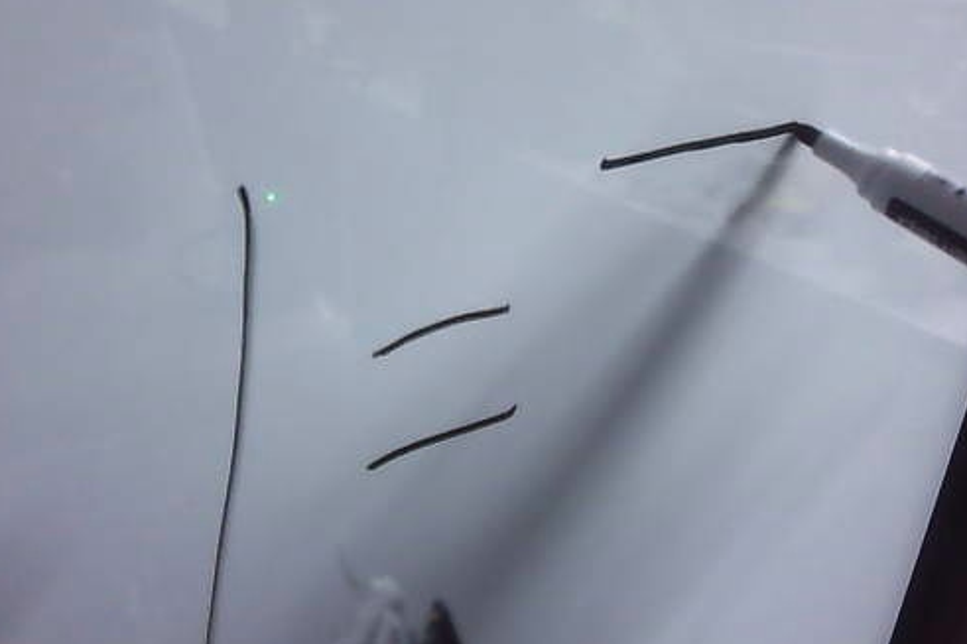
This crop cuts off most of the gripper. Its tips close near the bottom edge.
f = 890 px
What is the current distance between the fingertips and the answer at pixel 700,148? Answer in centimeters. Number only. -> 14.7
